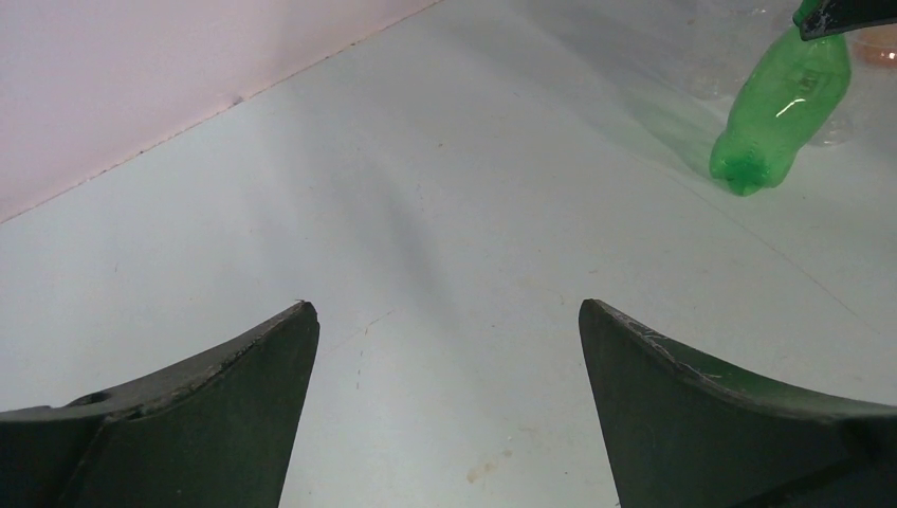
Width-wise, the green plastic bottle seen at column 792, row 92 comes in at 59 millimeters.
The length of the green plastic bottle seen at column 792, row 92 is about 128 millimeters.
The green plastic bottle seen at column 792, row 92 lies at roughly 295 millimeters from the camera.
